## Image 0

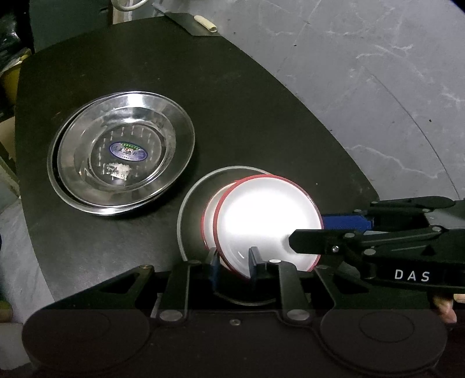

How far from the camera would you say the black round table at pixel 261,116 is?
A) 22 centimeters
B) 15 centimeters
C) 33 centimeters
C)

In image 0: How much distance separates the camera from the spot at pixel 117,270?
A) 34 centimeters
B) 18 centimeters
B)

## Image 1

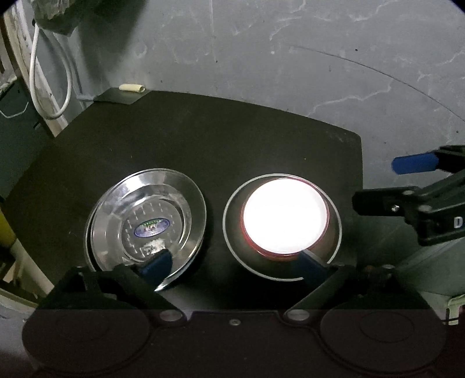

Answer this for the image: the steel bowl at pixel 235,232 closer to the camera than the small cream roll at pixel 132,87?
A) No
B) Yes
B)

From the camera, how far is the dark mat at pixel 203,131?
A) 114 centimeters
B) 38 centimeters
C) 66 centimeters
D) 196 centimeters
B)

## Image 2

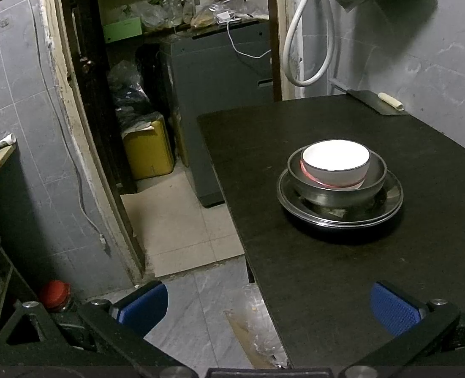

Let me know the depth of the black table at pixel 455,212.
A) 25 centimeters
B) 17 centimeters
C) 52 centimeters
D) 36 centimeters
D)

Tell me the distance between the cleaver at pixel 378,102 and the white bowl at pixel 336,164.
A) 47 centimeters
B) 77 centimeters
A)

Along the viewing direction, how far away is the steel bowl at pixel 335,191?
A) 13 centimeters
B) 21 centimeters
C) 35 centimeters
C)

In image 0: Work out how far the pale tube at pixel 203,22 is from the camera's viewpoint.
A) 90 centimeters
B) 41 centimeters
B)

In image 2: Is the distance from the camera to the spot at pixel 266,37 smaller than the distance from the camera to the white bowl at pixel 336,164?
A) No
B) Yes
A)

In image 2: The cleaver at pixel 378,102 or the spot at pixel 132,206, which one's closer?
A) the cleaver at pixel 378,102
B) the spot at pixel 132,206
A)

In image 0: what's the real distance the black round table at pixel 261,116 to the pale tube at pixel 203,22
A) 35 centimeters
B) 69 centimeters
A)

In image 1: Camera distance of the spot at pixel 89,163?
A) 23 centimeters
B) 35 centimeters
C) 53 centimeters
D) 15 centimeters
B)

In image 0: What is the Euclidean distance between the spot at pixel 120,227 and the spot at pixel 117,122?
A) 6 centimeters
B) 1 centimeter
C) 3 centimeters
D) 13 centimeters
D)

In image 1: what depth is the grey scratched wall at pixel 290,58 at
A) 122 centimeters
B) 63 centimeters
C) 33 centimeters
C)

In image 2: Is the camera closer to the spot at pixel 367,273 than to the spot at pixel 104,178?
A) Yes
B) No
A)

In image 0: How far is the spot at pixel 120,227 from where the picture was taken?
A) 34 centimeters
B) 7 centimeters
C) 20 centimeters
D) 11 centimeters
C)

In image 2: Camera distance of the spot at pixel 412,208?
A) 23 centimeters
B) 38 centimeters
B)

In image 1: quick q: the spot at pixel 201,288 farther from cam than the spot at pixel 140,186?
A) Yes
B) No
B)

